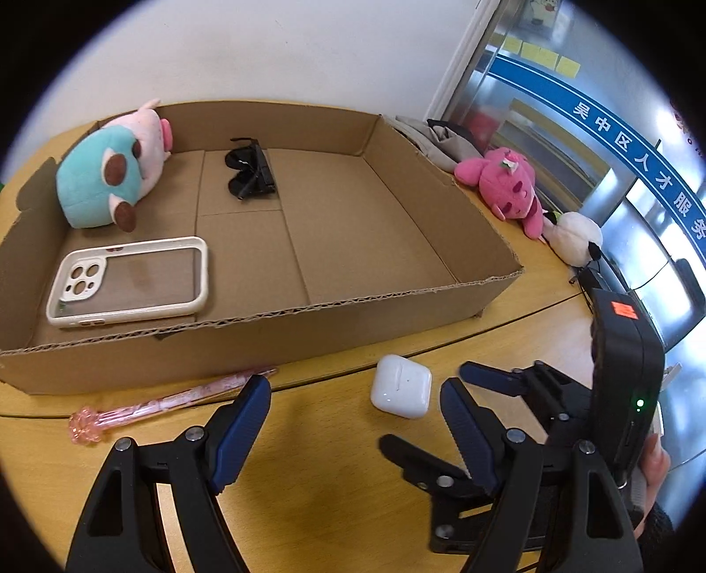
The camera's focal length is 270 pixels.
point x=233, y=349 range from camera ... 11.8 centimeters
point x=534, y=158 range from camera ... 56.0 centimeters
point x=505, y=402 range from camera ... 20.4 centimeters
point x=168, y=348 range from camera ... 9.3 centimeters
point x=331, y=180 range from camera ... 32.0 centimeters
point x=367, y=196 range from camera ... 32.2 centimeters
